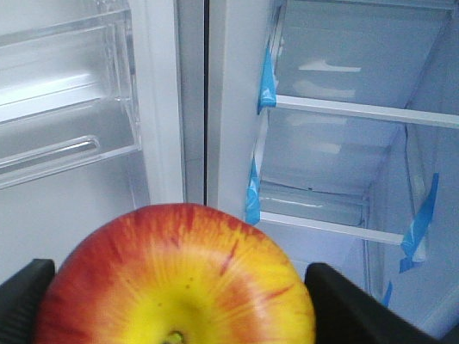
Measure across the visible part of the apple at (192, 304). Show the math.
Real size ≈ 6.3 cm
Edge pixels: (40, 304), (311, 304)
Size in pixels = 311 - 40 = 271 px
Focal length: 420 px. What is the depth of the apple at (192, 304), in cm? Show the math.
Depth = focal length × real size / size in pixels = 420 × 6.3 / 271 = 9.8 cm
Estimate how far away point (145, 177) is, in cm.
35.1
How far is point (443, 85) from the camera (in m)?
0.751
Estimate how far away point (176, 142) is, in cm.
35.4
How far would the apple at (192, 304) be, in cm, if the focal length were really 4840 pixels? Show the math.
Depth = focal length × real size / size in pixels = 4840 × 6.3 / 271 = 112.5 cm
